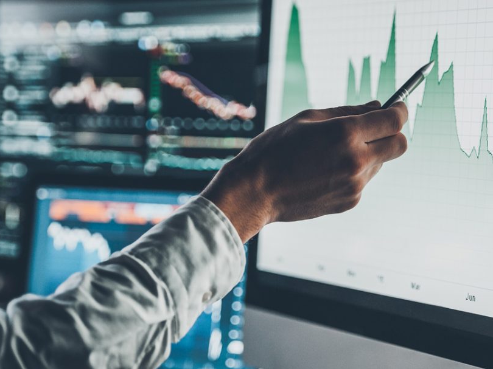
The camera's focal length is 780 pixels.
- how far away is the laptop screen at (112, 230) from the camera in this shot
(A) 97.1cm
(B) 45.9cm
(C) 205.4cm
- (A) 97.1cm
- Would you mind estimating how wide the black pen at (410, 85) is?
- 1.0cm.
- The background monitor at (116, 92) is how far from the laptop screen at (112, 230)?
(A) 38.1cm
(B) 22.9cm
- (A) 38.1cm
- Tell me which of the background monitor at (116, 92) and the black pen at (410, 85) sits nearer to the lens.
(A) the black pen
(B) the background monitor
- (A) the black pen
